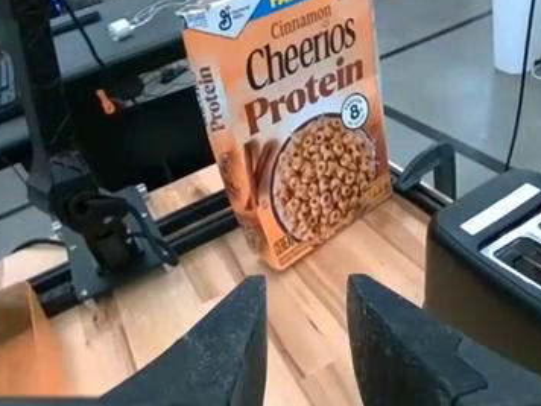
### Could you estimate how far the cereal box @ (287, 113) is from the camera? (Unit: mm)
Its depth is about 523 millimetres.

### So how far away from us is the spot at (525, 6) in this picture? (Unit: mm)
Close to 2318 millimetres.

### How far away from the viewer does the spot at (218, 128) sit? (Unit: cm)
Roughly 48.1 centimetres.

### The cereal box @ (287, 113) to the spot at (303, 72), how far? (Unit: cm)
approx 4.5 centimetres

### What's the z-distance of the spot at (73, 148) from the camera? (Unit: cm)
The spot at (73, 148) sits about 55.4 centimetres away.

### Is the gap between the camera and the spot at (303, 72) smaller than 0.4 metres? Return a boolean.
false

